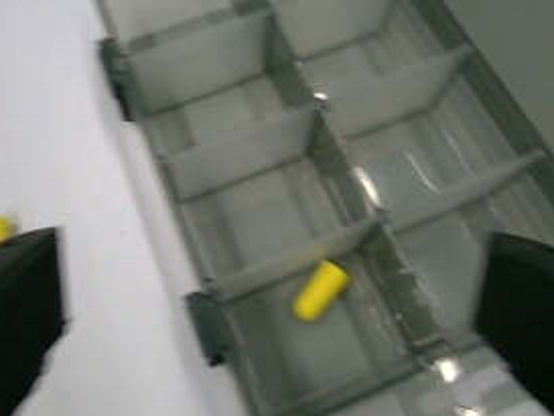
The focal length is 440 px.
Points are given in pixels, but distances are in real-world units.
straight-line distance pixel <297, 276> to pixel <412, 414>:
0.067 m
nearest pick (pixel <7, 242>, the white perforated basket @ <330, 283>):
Can't see any white perforated basket
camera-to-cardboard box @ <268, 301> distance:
Can't see any cardboard box
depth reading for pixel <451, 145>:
0.210 m
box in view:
Yes
